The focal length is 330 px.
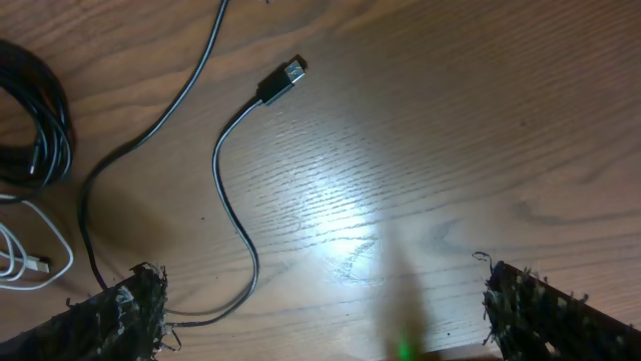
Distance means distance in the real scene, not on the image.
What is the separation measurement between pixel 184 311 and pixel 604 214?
1.390ft

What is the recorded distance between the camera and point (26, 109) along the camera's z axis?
26.1 centimetres

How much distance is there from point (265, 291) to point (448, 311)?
192 mm

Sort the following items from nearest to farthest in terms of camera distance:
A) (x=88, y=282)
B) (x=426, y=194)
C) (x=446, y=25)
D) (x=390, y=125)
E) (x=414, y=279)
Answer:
(x=446, y=25)
(x=390, y=125)
(x=426, y=194)
(x=414, y=279)
(x=88, y=282)

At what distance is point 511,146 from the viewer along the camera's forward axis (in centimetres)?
25.6

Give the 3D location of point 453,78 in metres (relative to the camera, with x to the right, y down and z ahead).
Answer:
(0.100, -0.074, 0.238)

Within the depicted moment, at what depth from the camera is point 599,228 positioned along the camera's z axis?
281 mm

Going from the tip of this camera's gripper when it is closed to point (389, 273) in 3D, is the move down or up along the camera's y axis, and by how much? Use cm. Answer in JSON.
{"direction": "down", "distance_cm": 5.8}

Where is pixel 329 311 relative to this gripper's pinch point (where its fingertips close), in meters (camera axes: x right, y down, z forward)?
(0.012, 0.107, 0.254)

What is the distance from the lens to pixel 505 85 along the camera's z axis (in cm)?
23.7

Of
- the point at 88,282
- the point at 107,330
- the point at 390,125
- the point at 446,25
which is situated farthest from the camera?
the point at 88,282

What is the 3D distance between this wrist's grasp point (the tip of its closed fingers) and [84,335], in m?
0.06

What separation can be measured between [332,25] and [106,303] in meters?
0.22

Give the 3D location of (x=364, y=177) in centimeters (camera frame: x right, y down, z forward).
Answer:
(4.0, -0.1, 27.8)

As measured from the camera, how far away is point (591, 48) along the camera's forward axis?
222mm

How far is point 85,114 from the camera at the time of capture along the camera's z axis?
0.897 ft

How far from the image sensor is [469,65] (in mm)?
233

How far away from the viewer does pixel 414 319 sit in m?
0.34

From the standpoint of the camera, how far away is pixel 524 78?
0.766 ft

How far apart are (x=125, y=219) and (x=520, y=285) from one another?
33.7 cm

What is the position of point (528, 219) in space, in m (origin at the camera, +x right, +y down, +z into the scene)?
(0.184, 0.035, 0.282)

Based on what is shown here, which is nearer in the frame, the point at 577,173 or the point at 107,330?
the point at 107,330

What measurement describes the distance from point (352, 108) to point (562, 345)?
0.21 m

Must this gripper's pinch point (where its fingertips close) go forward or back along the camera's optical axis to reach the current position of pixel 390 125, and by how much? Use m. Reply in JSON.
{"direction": "forward", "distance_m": 0.162}

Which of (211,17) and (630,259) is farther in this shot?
(630,259)

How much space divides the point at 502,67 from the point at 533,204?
0.12 metres

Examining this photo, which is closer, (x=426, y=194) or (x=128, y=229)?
(x=426, y=194)
